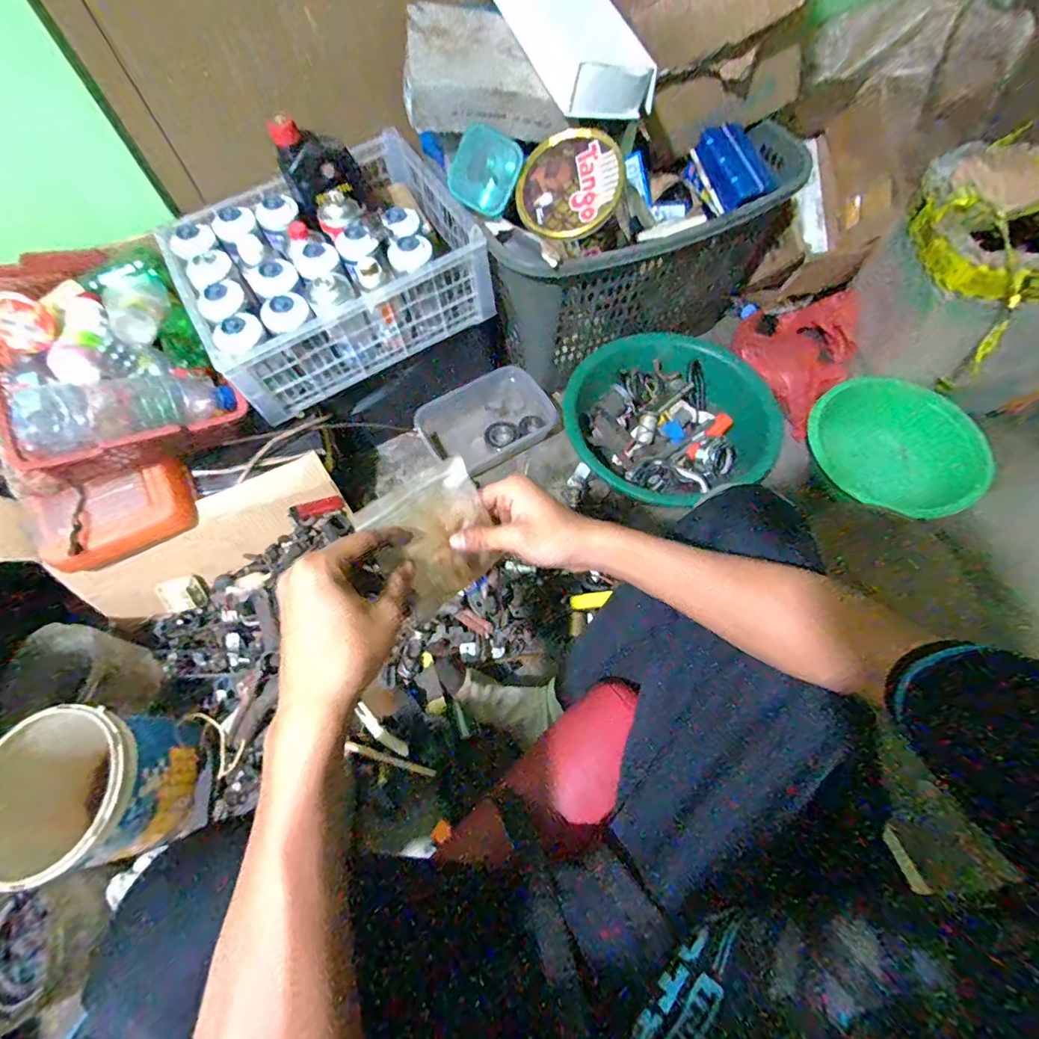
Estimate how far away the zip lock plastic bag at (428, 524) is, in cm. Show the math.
Edges: (404, 483), (469, 587)
Physical size: about 9.8 cm
Size in pixels = sqrt((469 - 404)^2 + (587 - 483)^2) = 123 px
Focal length: about 480 px
Distance = focal length * physical size / size in pixels = 480 * 9.8 / 123 = 38.2 cm
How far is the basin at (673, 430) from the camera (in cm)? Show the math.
Edges: (562, 421), (785, 421)
Physical size: about 40.5 cm
Size in pixels = 785 - 562 = 223 px
Distance = focal length * physical size / size in pixels = 480 * 40.5 / 223 = 87.2 cm
